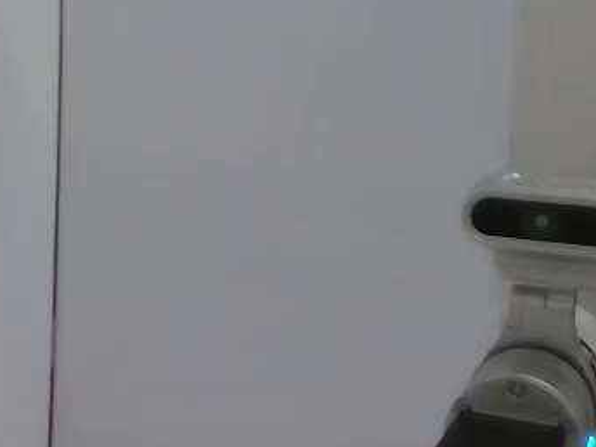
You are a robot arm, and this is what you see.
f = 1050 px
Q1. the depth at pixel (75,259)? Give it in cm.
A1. 89.4 cm

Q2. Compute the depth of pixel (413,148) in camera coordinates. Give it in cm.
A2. 83.8 cm

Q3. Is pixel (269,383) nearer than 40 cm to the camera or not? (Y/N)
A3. N

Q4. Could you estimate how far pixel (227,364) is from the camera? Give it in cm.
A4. 87.2 cm

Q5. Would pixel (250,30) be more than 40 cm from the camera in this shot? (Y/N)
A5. Y

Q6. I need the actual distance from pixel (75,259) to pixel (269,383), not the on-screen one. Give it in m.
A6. 0.195 m

